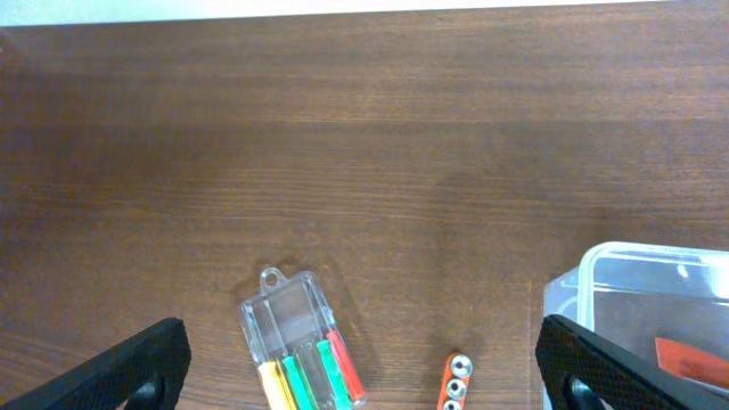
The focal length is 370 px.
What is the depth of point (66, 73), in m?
0.445
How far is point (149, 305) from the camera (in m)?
0.336
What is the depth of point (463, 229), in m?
0.332
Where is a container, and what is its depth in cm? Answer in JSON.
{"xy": [308, 371], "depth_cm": 29.8}
